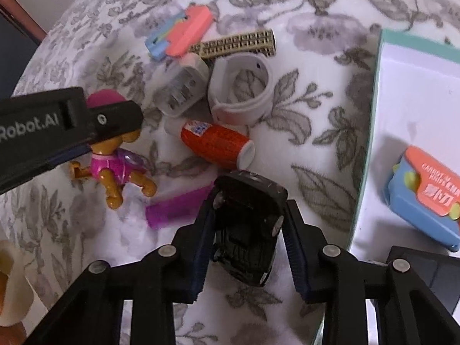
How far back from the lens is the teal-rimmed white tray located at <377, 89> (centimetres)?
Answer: 12.8 centimetres
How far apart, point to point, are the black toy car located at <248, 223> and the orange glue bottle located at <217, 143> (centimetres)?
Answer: 6.6 centimetres
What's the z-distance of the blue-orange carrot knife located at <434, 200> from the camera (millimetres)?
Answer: 99 millimetres
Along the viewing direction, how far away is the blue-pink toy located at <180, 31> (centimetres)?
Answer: 21.0 centimetres
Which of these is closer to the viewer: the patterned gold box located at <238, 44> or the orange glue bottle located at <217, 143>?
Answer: the orange glue bottle
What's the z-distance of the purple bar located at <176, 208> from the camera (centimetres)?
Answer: 15.6 centimetres
